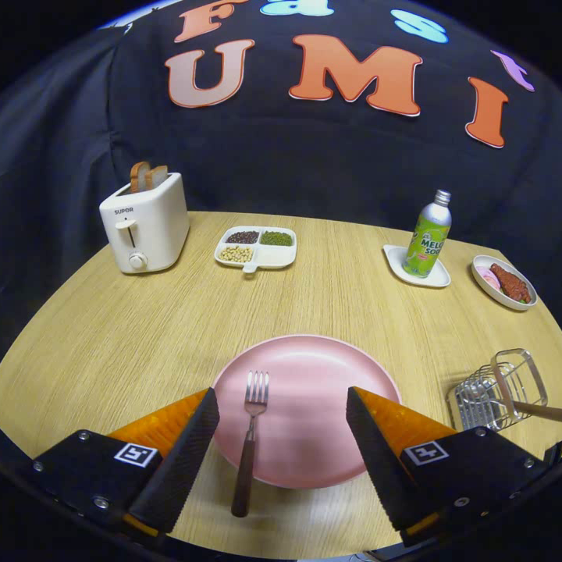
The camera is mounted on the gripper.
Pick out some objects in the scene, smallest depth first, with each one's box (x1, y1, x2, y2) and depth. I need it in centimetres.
1. pink plate: [214, 335, 400, 489], 21.6 cm
2. fork with wooden handle: [231, 371, 269, 518], 25.8 cm
3. white toaster: [99, 173, 190, 274], 37.0 cm
4. green bottle: [402, 190, 451, 278], 37.5 cm
5. bread slice: [129, 161, 150, 194], 38.0 cm
6. bread slice: [145, 165, 168, 190], 38.0 cm
7. white divided plate: [383, 245, 451, 287], 45.3 cm
8. white divided plate: [214, 226, 297, 273], 46.3 cm

